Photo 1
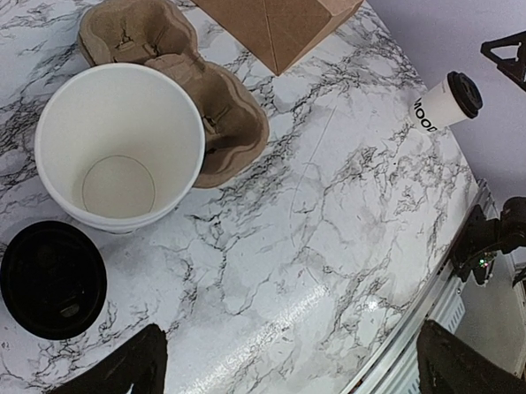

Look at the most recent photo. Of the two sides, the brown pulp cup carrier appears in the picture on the left.
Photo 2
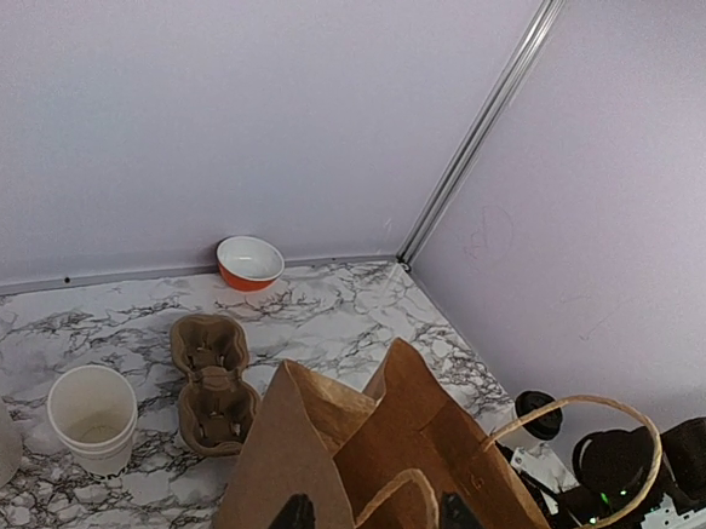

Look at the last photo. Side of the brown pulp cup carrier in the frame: left.
